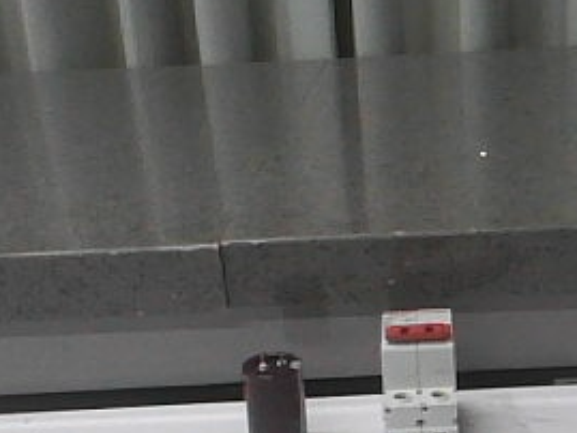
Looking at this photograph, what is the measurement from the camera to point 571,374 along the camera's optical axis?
1.940ft

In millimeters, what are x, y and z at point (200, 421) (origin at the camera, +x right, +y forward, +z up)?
(-48, 584, -113)

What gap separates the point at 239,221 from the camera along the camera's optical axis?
1.995ft

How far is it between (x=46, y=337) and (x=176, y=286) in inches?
3.40

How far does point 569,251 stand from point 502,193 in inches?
3.05

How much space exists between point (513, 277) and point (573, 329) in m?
0.057

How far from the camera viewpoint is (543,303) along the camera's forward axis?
22.64 inches

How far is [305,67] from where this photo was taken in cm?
113.0

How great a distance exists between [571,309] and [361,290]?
0.120m

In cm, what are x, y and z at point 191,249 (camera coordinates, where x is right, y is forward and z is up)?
(-5.1, 57.1, -1.8)

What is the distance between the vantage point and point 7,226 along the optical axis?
0.640m

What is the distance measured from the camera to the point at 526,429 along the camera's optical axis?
1.766ft

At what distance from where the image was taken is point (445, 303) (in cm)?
56.6

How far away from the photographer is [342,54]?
3.928 feet

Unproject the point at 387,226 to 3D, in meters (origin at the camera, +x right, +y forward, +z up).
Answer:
(0.054, 0.575, -0.005)

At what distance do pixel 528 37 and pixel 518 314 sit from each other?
26.19 inches

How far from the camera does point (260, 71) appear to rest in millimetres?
1120

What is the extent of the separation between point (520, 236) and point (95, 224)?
0.246 meters
